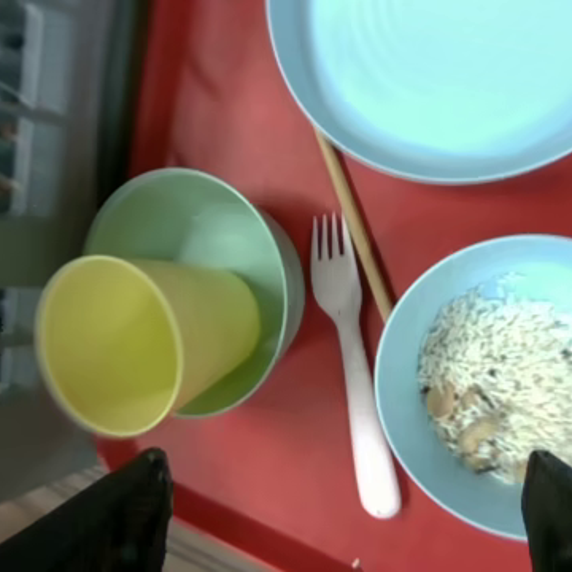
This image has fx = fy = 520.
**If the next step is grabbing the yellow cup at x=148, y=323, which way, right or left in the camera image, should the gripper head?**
left

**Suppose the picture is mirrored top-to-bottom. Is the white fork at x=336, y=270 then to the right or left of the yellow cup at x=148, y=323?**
right

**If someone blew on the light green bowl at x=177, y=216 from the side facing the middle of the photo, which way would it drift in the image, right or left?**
left

